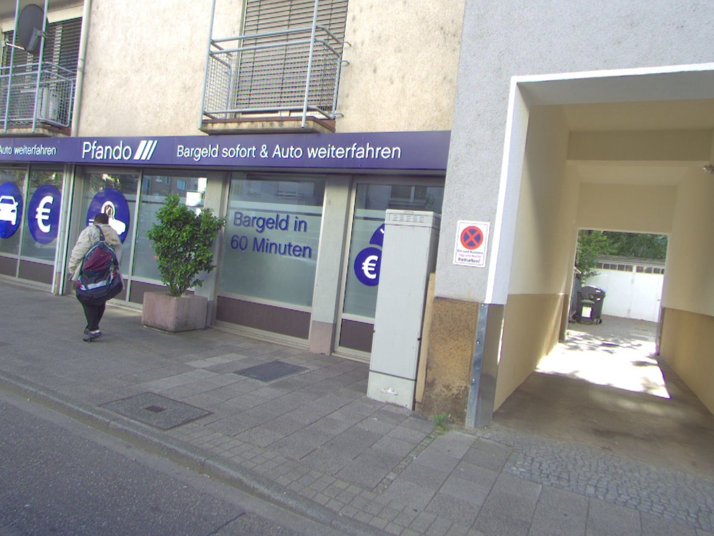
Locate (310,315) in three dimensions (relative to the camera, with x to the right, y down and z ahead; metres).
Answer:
(-0.67, 0.66, 7.11)

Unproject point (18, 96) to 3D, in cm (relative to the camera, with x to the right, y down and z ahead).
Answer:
(-659, -319, 951)

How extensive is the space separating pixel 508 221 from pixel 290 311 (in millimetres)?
3649

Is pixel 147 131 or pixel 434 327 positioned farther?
pixel 147 131

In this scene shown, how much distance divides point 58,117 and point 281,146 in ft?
18.8

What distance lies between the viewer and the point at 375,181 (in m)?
6.74

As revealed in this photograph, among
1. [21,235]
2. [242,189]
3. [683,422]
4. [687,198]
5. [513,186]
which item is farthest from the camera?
[21,235]

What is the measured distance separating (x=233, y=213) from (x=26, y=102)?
504 centimetres

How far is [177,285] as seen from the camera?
730cm

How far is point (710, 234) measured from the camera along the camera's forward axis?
25.9 ft

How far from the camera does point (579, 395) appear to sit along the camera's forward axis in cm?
670

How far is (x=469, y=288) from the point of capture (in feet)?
15.3

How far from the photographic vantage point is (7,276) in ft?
34.3

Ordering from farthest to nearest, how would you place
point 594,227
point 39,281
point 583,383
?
1. point 594,227
2. point 39,281
3. point 583,383

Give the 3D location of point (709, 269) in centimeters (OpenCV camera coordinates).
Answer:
(525, 2, 763)

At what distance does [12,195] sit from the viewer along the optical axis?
415 inches

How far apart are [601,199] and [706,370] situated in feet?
23.3

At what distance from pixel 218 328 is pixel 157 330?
0.96m

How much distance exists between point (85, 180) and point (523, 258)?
820 centimetres

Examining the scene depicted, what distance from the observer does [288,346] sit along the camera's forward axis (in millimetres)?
7153

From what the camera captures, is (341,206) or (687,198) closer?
(341,206)

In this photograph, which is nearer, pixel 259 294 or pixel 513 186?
pixel 513 186

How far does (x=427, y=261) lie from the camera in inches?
192
